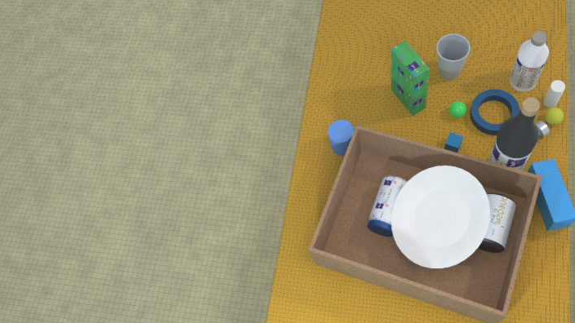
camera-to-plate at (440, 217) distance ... 1.19 m
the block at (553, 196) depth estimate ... 1.20 m
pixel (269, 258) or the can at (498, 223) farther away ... Pixel (269, 258)
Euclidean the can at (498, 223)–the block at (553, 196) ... 0.14 m
